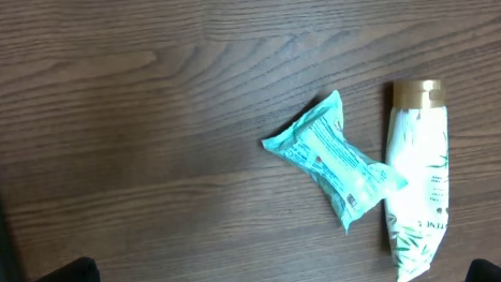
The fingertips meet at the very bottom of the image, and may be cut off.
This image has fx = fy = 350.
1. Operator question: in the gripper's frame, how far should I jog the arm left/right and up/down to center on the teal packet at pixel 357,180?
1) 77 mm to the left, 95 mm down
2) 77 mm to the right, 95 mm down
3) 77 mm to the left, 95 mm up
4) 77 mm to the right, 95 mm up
2
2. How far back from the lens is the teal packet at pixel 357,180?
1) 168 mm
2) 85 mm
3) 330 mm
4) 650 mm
3
